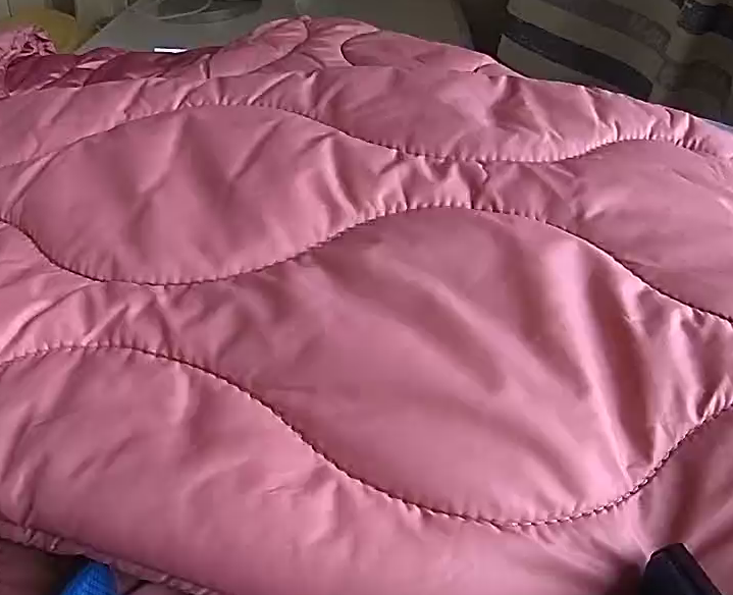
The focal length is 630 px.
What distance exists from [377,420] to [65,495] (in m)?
0.055

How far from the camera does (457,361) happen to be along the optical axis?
113mm

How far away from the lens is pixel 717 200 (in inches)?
6.23

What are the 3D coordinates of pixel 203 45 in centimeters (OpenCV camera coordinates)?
(-20.0, -31.7, 71.9)

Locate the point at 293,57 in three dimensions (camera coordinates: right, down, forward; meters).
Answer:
(-0.031, -0.102, 0.250)

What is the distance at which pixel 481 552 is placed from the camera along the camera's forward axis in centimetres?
9.3

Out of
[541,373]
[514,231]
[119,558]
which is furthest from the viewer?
[514,231]

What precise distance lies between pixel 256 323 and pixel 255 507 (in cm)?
4.0

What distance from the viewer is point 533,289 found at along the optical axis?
0.127 metres

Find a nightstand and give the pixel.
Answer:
(296, 8)

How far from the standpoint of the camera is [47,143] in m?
0.177

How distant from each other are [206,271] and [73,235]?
3.9 cm

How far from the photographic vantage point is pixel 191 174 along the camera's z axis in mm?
155

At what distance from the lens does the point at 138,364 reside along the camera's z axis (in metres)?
0.114

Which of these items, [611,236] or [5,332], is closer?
[5,332]

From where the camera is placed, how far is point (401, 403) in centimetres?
10.6

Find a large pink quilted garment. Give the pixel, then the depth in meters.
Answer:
(273, 322), 0.121 meters

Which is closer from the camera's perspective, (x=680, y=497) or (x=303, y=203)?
(x=680, y=497)

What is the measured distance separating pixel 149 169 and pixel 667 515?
14.6cm
